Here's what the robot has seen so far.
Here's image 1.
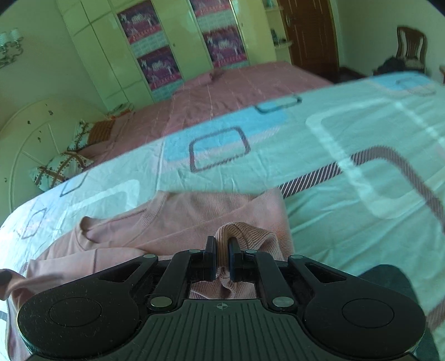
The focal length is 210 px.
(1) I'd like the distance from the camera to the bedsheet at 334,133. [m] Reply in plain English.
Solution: That's 0.294 m.
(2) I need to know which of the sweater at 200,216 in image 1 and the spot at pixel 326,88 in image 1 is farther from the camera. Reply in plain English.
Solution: The spot at pixel 326,88 in image 1 is the more distant one.
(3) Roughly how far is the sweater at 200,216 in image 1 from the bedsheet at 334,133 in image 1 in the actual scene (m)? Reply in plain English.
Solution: I'd say 0.248 m.
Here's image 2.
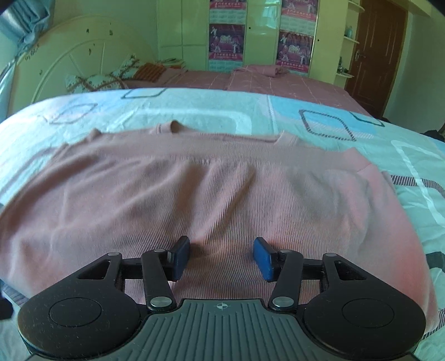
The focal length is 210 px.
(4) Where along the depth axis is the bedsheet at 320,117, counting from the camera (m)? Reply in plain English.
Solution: I'd estimate 0.376 m.
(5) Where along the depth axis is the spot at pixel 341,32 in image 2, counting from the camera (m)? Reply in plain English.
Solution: 1.473 m or so.
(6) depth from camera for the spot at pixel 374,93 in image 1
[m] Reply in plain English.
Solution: The camera is 0.342 m from the spot at pixel 374,93 in image 1.
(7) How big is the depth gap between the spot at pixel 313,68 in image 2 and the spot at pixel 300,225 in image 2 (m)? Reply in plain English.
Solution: Estimated 1.682 m.
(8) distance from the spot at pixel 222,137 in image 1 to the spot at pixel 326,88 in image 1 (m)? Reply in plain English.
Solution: About 0.296 m.
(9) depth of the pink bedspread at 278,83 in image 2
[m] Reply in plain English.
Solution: The pink bedspread at 278,83 in image 2 sits about 1.281 m away.
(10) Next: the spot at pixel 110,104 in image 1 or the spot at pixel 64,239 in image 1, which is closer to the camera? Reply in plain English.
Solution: The spot at pixel 64,239 in image 1 sits closer.
